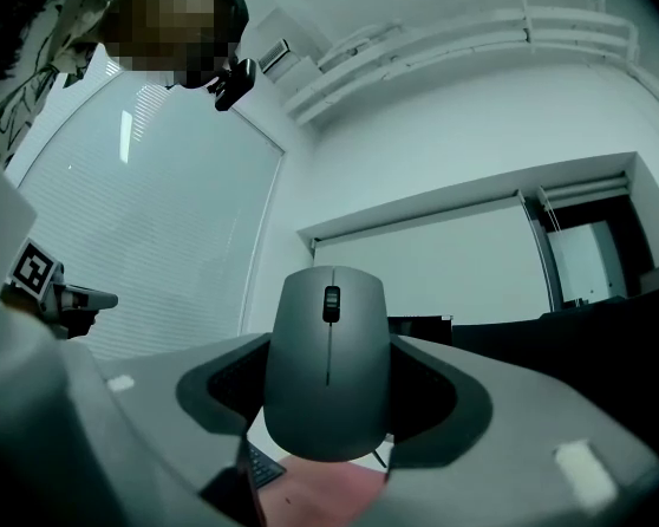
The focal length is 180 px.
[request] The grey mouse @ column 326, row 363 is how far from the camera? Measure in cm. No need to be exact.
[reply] roughly 8 cm
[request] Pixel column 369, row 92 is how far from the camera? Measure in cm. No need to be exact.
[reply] roughly 127 cm
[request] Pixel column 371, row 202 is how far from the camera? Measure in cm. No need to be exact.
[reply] roughly 91 cm
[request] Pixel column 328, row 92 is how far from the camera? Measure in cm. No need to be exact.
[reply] roughly 115 cm
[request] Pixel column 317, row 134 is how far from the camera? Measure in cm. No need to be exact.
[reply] roughly 158 cm
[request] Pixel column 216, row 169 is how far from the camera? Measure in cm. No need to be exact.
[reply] roughly 80 cm
